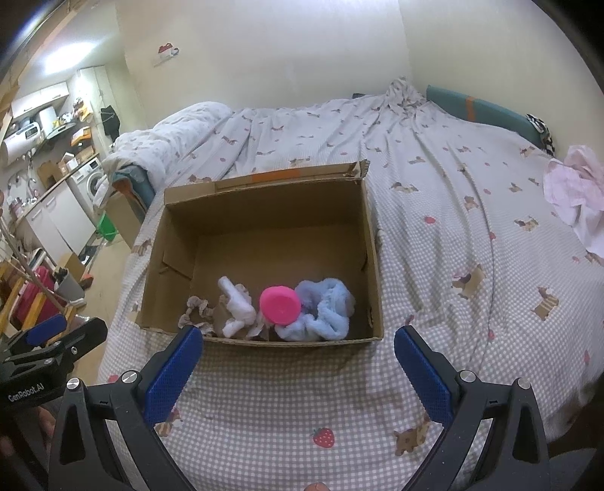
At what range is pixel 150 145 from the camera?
56.8 cm

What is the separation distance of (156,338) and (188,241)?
0.170m

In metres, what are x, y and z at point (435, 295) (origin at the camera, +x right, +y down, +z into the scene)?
(0.188, 0.046, 0.281)

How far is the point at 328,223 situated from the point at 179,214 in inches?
9.15

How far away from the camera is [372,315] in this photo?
0.770 feet

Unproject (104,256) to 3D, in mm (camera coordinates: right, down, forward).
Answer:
(-1753, -50, 1532)

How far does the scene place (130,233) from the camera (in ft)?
2.816

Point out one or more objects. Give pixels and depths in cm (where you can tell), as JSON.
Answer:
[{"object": "white cloth", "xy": [236, 304], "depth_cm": 27.1}, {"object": "patterned scrunchie", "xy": [196, 311], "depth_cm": 32.9}, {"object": "pink garment", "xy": [577, 188]}, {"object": "open cardboard box", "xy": [264, 211], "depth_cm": 32.2}, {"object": "light blue fluffy cloth", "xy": [326, 309], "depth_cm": 24.5}]

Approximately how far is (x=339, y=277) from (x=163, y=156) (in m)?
0.690

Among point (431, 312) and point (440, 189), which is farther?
point (440, 189)

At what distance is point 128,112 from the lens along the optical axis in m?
2.153

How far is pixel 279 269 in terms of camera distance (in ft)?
1.116

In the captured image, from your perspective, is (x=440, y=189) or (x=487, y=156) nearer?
(x=440, y=189)

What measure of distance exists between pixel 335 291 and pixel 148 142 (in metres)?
0.807

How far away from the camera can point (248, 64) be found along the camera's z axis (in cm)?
120.0

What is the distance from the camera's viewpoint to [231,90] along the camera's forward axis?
4.382 ft

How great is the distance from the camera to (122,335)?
0.314 meters
